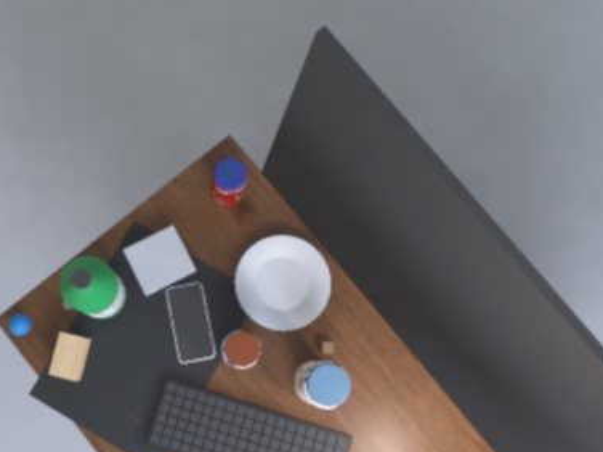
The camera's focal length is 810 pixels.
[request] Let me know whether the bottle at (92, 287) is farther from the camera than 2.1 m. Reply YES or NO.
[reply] NO
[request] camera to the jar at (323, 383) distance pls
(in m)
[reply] 1.35 m
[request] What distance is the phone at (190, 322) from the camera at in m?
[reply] 1.47 m
